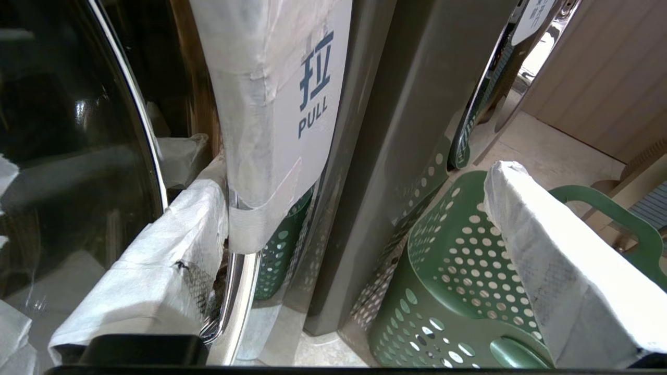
If I'm looking through this camera, how far away is the spot at (323, 69)? Use cm. -> 14 cm from the camera.
Can you see a laundry basket? -> yes
